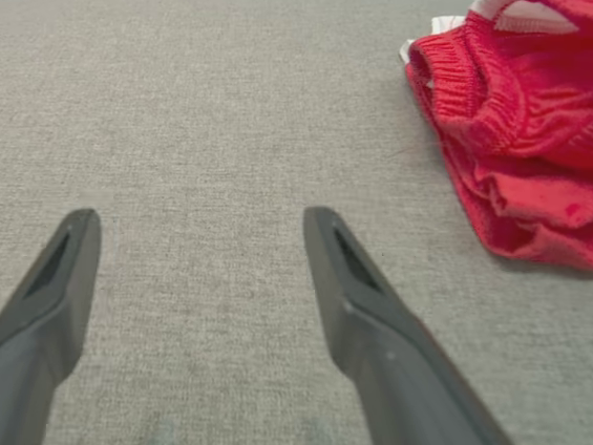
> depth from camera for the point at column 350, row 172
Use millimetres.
223 millimetres
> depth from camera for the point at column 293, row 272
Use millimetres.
189 millimetres
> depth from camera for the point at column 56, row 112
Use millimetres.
244 millimetres
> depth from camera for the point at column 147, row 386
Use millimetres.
160 millimetres
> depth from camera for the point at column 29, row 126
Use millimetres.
236 millimetres
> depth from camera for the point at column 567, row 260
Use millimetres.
190 millimetres
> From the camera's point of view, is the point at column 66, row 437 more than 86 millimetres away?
Yes
